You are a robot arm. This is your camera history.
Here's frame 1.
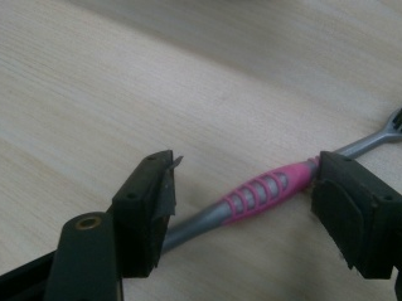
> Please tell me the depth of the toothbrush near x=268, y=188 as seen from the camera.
0.107 m
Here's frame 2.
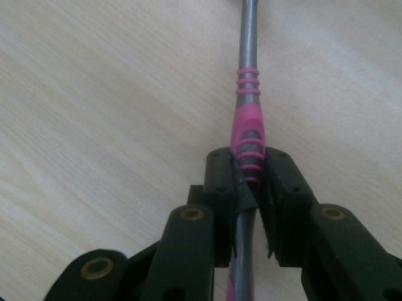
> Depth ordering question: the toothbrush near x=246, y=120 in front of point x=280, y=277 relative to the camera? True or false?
true
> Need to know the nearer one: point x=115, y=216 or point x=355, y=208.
point x=355, y=208
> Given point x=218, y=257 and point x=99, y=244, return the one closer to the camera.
point x=218, y=257
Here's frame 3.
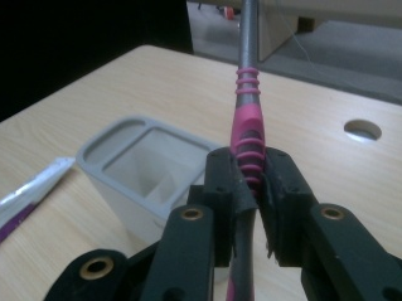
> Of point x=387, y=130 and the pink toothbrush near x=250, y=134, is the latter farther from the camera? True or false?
false
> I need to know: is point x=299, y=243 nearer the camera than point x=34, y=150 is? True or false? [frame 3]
true
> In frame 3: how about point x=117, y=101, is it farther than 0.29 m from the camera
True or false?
true
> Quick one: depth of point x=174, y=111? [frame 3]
0.468 m
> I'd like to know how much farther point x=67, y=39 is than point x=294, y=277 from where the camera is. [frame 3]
0.502 m
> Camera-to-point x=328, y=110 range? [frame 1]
0.117 m
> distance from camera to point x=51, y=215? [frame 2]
0.149 m
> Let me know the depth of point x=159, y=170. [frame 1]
0.083 m
